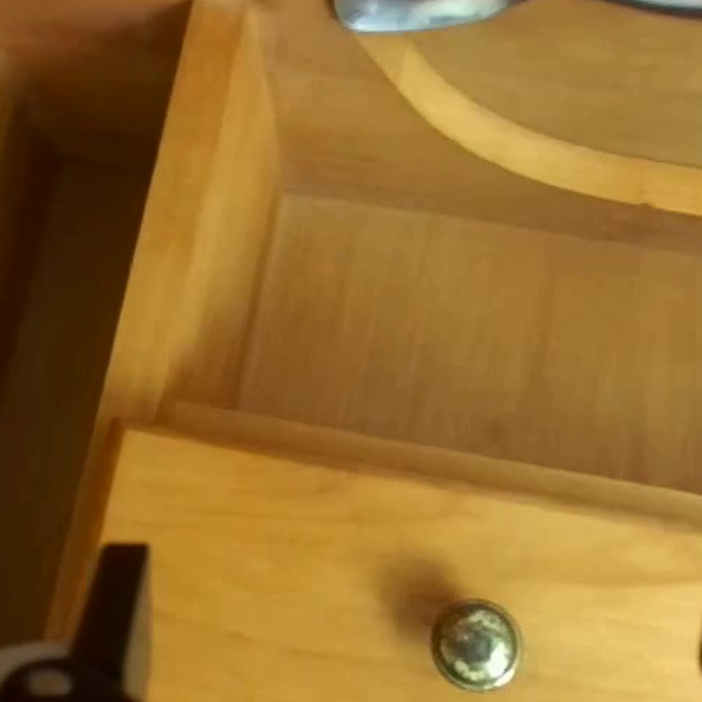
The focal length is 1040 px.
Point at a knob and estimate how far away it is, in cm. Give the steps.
Pixel: (476, 647)
Edges: (430, 646), (520, 646)
Span in pixels = 520 − 430 = 90 px
Real span ≈ 2.0 cm
Distance from the camera = focal length × real span ÷ span in pixels = 1040 × 2.0 ÷ 90 = 23.1 cm
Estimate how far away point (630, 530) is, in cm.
25.5
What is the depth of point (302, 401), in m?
0.427
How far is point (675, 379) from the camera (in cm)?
41.3
